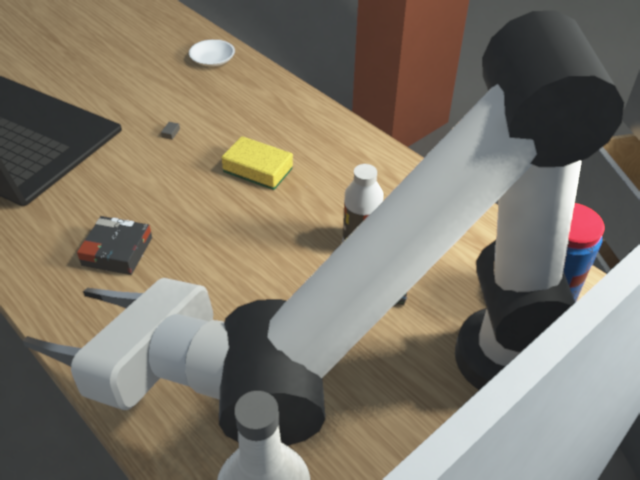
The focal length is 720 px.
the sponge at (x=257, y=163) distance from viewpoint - 1.103 m
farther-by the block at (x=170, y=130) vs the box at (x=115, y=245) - 0.205 m
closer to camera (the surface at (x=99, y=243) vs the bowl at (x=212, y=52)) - The surface at (x=99, y=243)
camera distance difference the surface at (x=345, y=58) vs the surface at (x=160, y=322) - 2.122 m
